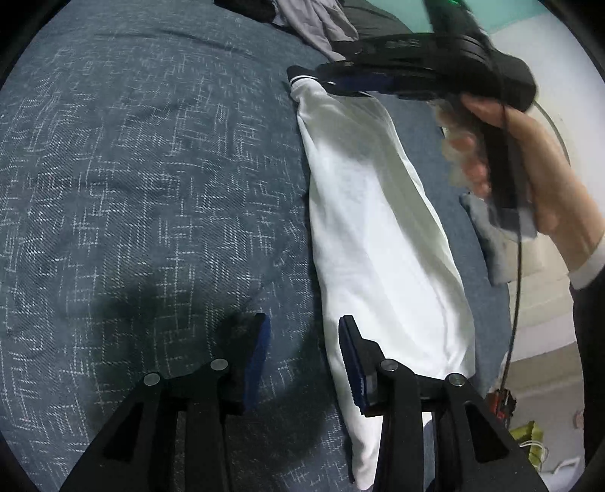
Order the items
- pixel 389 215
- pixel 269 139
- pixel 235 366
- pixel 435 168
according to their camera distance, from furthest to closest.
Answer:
pixel 435 168
pixel 389 215
pixel 269 139
pixel 235 366

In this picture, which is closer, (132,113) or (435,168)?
(132,113)

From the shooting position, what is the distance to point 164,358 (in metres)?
0.09

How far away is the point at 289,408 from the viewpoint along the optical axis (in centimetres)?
12.3

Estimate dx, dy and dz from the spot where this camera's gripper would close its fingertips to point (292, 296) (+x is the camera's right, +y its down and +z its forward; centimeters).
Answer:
(-0.8, -1.0, 2.5)

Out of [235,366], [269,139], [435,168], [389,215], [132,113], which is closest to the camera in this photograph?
[235,366]

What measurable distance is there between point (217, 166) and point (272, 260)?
7.4 centimetres

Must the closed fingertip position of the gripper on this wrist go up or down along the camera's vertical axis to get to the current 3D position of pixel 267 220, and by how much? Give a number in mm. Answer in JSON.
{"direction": "up", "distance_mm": 61}

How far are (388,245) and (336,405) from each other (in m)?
0.13

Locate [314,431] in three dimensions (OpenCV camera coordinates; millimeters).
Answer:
(7, 114, 125)

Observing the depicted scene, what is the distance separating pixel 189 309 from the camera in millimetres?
112

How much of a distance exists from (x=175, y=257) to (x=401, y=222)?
190 mm

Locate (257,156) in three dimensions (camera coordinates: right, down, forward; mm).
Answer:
(-36, -78, 163)

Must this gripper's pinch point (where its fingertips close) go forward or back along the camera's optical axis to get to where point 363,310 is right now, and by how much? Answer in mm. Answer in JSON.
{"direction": "forward", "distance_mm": 24}

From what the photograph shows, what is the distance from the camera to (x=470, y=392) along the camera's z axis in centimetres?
5.7

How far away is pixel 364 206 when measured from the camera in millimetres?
182

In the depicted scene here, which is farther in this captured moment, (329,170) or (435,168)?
(435,168)

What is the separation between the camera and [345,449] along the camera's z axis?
0.13 metres

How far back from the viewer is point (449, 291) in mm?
213

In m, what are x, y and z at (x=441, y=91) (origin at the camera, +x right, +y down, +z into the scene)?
(0.100, -0.123, 0.115)

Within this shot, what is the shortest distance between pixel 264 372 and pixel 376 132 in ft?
0.80

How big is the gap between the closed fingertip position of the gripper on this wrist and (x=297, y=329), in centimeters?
2.3

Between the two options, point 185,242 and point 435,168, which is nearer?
point 185,242

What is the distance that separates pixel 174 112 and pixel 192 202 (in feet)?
0.24

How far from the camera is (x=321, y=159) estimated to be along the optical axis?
185mm

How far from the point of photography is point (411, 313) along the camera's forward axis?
0.18 metres
